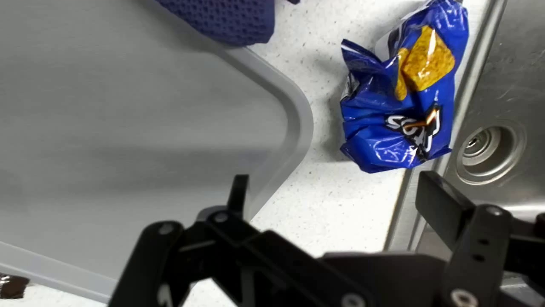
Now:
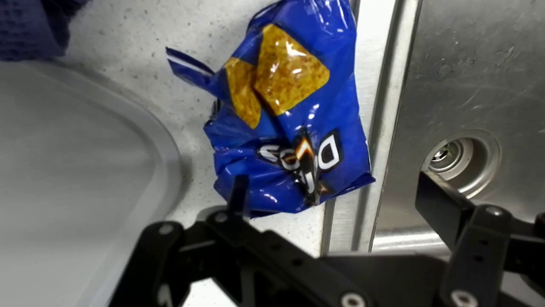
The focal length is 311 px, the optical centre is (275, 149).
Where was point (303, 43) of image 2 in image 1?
[443, 39]
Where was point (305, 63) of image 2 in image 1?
[443, 53]
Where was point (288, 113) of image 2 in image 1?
[426, 90]
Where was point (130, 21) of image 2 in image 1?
[294, 18]
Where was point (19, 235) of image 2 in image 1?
[168, 186]
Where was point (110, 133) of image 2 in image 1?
[258, 105]
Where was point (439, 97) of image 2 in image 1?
[480, 90]
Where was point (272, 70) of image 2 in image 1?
[420, 58]
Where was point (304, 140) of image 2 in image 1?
[433, 110]
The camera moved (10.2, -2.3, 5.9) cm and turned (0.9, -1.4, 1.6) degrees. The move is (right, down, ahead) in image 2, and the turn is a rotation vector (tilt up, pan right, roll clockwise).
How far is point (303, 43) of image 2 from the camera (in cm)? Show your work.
In image 1: (443, 39)
Lens distortion: small
Without the rotation = (443, 39) rotated by (-0.9, 1.4, -1.6) degrees = (449, 38)
Parallax in x = 449 - 303 = 146 px
Pixels from centre = 449 - 275 = 174 px
Depth = (focal length * move right - pixels from centre * move ahead) / parallax = (311 * 10.2 - 174 * 5.9) / 146 = (3172.2 - 1026.6) / 146 = 2145.6 / 146 = 14.7 cm
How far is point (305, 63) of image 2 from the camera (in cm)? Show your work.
In image 1: (443, 53)
Lens distortion: small
Without the rotation = (443, 53) rotated by (-0.9, 1.4, -1.6) degrees = (449, 52)
Parallax in x = 449 - 305 = 144 px
Pixels from centre = 449 - 275 = 174 px
Depth = (focal length * move right - pixels from centre * move ahead) / parallax = (311 * 10.2 - 174 * 5.9) / 144 = (3172.2 - 1026.6) / 144 = 2145.6 / 144 = 14.9 cm
